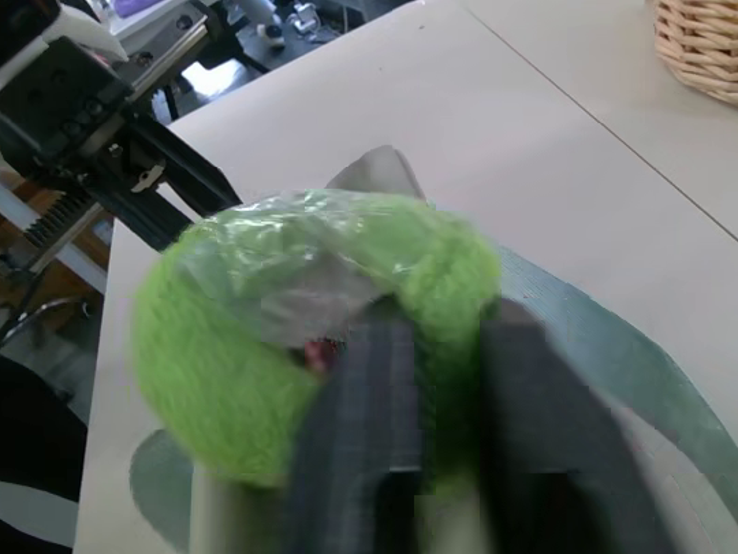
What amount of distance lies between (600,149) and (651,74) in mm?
81

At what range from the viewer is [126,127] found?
0.581ft

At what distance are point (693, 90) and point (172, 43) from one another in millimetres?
323

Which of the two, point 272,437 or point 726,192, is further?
point 726,192

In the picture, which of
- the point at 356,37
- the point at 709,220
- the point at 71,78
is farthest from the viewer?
the point at 356,37

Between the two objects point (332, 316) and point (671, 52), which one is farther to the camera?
point (671, 52)

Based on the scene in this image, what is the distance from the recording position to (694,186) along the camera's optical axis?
0.967 ft

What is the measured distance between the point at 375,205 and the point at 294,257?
0.018 m

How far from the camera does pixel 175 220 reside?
0.576ft

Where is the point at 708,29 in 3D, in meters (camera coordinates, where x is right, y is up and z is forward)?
(0.199, 0.145, 0.306)

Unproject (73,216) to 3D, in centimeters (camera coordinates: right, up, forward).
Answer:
(-9.7, 2.0, 17.9)

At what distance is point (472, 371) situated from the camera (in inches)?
3.21

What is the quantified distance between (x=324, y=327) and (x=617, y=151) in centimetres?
30.4

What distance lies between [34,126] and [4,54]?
2.1 centimetres

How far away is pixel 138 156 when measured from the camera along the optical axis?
182mm

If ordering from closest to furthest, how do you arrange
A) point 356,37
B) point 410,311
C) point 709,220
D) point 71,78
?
1. point 410,311
2. point 71,78
3. point 709,220
4. point 356,37

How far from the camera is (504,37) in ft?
1.552

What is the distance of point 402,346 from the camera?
0.243 ft

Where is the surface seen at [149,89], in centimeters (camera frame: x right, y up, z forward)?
(-7.3, 6.3, 18.1)

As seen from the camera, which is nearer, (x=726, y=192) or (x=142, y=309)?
(x=142, y=309)

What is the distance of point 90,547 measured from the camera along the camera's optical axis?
30.1 centimetres

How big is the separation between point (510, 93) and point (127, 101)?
0.318 m

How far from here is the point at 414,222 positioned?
0.098 metres
